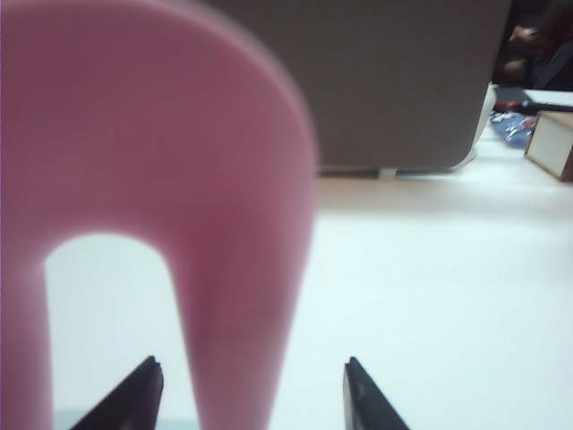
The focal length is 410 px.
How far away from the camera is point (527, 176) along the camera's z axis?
615 mm

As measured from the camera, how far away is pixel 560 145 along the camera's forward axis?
1.980 ft

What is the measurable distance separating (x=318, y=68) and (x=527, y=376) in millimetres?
377

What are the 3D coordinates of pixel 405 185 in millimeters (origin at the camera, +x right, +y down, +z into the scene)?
(155, -38, 555)

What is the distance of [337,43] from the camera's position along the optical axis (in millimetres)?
475

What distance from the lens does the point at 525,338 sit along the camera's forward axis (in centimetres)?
30.6

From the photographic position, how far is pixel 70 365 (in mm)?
260

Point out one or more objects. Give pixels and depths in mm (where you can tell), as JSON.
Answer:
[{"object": "handle", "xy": [243, 270]}, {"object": "small box", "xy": [551, 138], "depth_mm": 627}]

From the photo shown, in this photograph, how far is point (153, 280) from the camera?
342 mm

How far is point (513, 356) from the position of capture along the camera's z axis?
0.948 ft

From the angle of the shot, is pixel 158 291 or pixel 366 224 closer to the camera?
pixel 158 291

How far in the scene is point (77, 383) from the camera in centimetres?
24.9

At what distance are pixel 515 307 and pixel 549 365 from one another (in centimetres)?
6.0

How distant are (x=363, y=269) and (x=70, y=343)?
0.239 m

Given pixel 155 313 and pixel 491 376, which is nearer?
pixel 491 376

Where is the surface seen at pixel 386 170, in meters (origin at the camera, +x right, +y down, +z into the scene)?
(0.132, -0.060, 0.566)

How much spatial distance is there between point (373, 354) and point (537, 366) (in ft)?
0.371

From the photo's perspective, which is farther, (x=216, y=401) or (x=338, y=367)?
(x=338, y=367)
